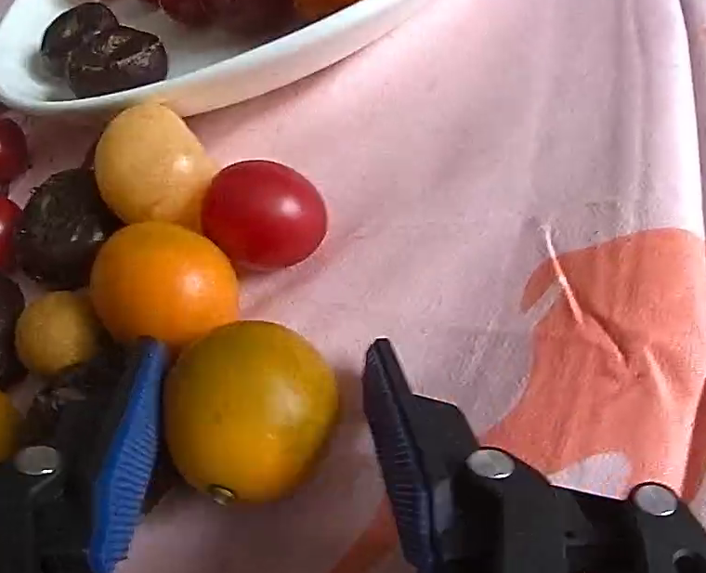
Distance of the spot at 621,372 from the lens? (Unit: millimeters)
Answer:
115 millimeters from the camera.
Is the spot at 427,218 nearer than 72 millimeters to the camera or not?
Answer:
Nope.
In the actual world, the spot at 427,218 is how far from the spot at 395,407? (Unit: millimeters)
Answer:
Close to 68 millimeters.
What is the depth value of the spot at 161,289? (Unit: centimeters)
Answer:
Roughly 12.7 centimeters from the viewpoint.
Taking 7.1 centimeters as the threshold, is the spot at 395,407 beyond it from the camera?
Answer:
Yep.
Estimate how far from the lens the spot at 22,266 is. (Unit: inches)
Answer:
Estimated at 6.5 inches.
